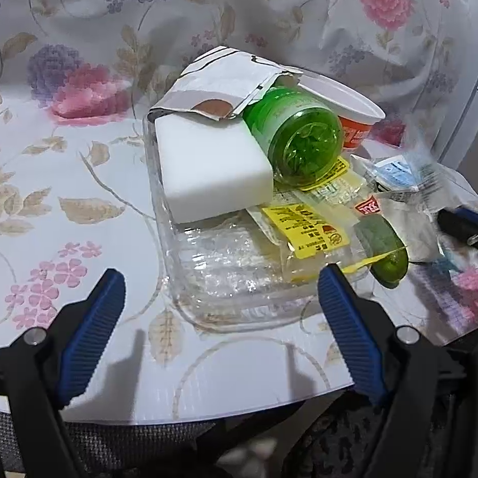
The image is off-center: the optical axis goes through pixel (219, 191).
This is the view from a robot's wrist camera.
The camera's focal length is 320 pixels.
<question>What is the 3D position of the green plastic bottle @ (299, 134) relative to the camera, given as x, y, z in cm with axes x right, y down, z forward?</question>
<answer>(5.5, -4.2, 21.3)</answer>
